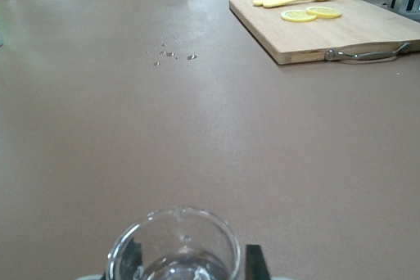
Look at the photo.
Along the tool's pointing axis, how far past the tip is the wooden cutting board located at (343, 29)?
about 0.311 meters
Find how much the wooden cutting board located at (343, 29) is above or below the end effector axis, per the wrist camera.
up by 0.191 meters
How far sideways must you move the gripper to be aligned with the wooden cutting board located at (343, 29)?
right by 0.198 meters
